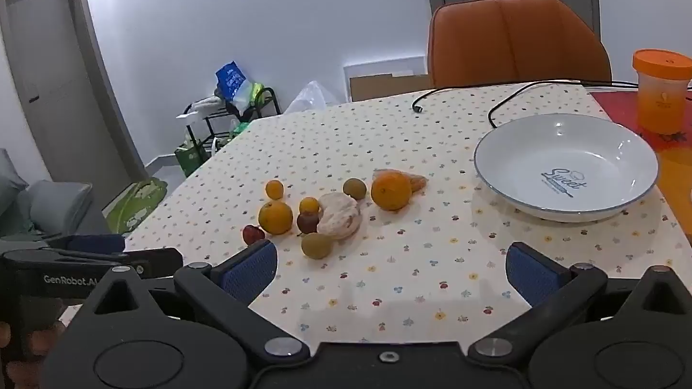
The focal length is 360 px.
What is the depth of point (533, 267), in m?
0.108
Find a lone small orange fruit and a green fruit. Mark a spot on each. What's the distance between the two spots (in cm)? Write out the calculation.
Lone small orange fruit: at (273, 189), depth ≈ 44.8 cm
Green fruit: at (317, 245), depth ≈ 33.1 cm
Difference in the image plane ≈ 9.1 cm
Depth difference = 44.8 - 33.1 = 11.7 cm
Straight-line distance = √(difference in the image plane² + depth difference²) = √(9.1² + 11.7²) = 14.8 cm
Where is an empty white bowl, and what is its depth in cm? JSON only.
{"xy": [566, 167], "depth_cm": 38.1}
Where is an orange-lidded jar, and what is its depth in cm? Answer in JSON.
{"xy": [662, 91], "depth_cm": 38.3}
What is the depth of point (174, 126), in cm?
237.0
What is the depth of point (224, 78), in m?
1.872
